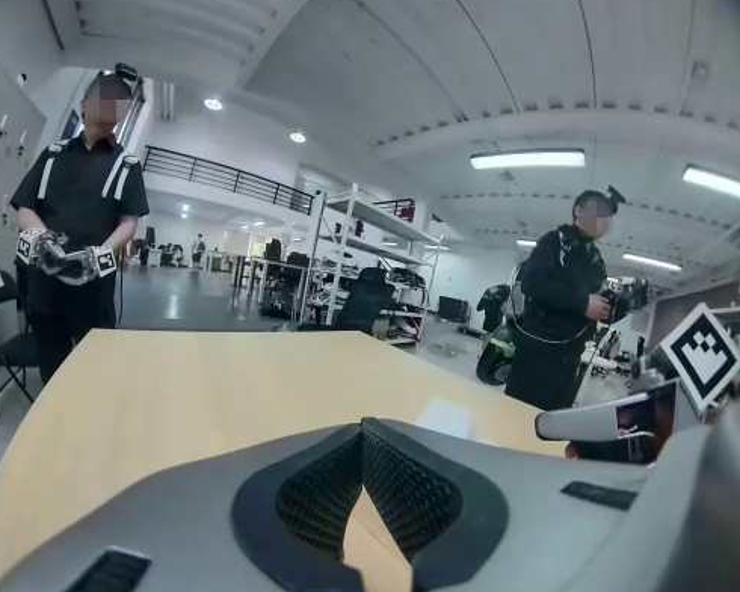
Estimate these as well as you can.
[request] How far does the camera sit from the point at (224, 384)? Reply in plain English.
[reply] Around 0.38m.
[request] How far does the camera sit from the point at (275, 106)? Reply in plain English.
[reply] Around 1.89m.
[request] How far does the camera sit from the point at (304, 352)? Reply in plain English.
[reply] Around 0.66m.
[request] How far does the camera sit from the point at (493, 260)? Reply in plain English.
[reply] Around 4.70m.
